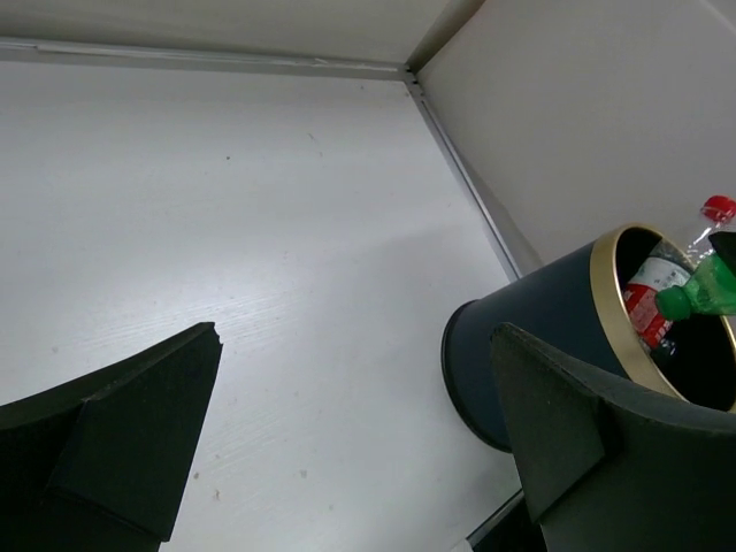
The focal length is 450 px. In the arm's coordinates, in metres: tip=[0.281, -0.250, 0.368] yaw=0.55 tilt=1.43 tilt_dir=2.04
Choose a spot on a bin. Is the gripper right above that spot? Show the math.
Bin: at (546, 304)
Going straight down, the gripper lands at: (179, 462)
Offset right in the picture ≈ 0.324 m
Offset up in the picture ≈ 0.164 m
Picture right, in the arm's axes = (cos(yaw), sin(yaw)) = (cos(0.55), sin(0.55)) = (0.853, 0.523)
Picture up, in the arm's axes = (-sin(yaw), cos(yaw)) = (-0.523, 0.853)
Move = offset right × picture right + offset up × picture up = 0.324 × (0.853, 0.523) + 0.164 × (-0.523, 0.853) = (0.191, 0.309) m
Target = tip + move = (0.281, -0.250) + (0.191, 0.309) = (0.472, 0.059) m
Distance to move = √(0.191² + 0.309²) = 0.363 m
Lined up (within 0.02 m)? 0.363 ≥ 0.02, so no
